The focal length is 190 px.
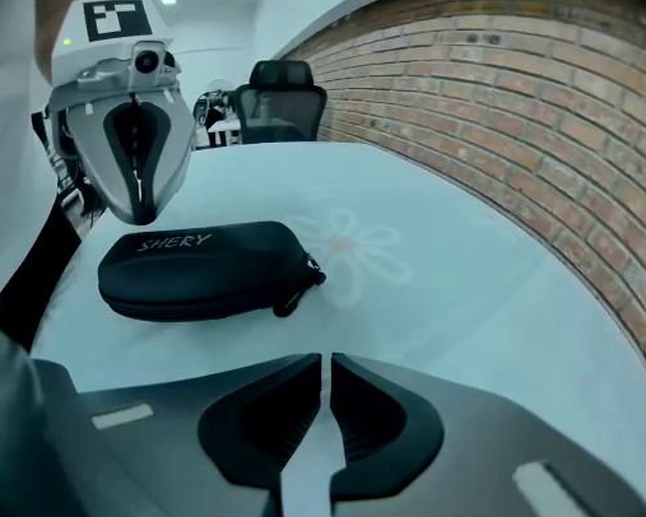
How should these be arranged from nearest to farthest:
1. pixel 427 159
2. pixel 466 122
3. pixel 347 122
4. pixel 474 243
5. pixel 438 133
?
pixel 474 243 → pixel 466 122 → pixel 438 133 → pixel 427 159 → pixel 347 122

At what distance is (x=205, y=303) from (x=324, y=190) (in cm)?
26.5

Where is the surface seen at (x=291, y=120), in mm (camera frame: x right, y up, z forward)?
(-189, 799, 978)

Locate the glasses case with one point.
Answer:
(200, 270)

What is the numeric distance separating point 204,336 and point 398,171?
511 mm

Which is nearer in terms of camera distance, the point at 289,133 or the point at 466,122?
the point at 466,122

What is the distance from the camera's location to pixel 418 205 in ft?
1.00

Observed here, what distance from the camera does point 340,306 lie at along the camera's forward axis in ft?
0.49

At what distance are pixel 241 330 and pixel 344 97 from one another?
1215mm

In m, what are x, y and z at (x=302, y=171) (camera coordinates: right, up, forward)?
(-0.043, 0.181, 0.380)

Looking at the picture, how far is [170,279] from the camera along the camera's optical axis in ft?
0.31

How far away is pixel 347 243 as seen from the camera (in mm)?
211

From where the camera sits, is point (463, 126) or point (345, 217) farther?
point (463, 126)

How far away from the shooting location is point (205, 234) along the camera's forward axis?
110 mm

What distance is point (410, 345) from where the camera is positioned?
0.411ft

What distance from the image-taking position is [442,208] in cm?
31.3

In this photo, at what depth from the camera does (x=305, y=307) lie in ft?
0.48

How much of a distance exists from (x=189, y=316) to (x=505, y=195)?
64.8 centimetres
